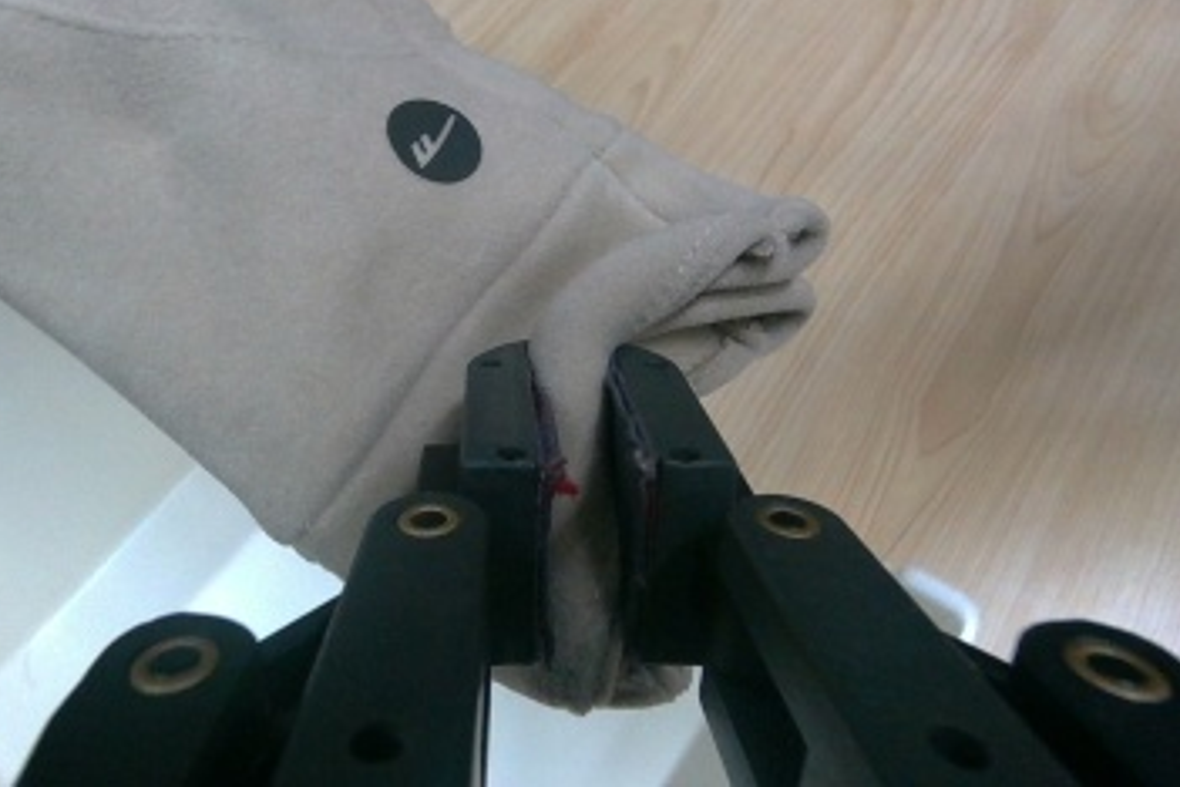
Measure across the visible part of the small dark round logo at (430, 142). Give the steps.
Physical size ≈ 1.6 cm
Edges: (391, 142), (479, 142)
Apparent size = 479 − 391 = 88 px
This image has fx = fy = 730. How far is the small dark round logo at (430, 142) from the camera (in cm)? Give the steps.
Distance = focal length × physical size / apparent size = 730 × 1.6 / 88 = 13.3 cm
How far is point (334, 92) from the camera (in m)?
0.134
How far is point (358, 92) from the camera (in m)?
0.137
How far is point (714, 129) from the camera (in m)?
0.404
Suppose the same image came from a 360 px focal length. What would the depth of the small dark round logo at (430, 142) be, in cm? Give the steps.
Distance = focal length × physical size / apparent size = 360 × 1.6 / 88 = 6.5 cm
